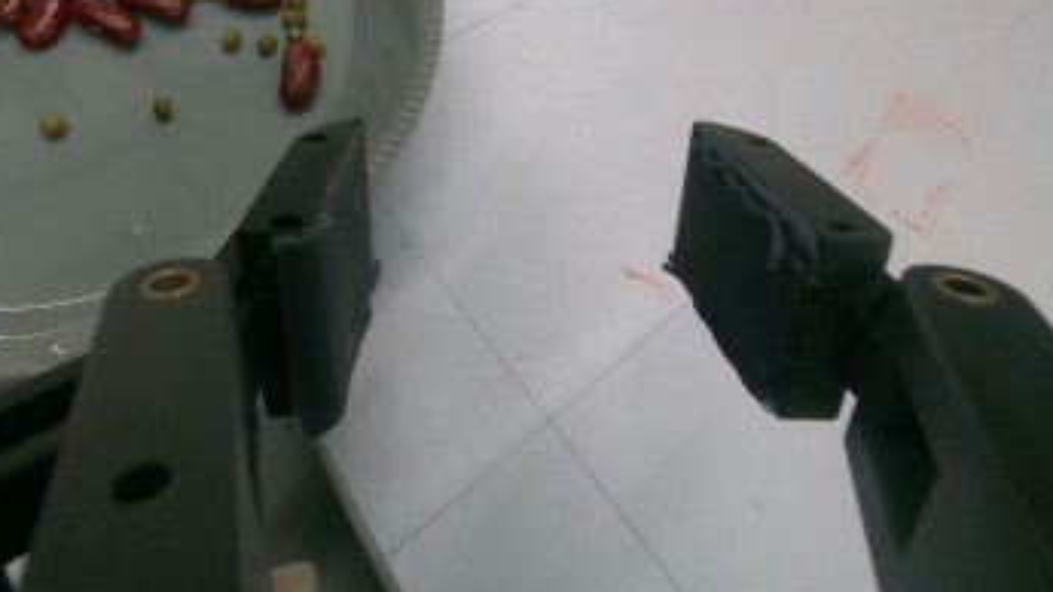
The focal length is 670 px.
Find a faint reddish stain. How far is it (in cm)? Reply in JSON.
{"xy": [904, 166], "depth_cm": 18.6}
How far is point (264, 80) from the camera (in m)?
0.162
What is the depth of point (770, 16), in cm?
20.3
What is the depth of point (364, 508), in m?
0.125
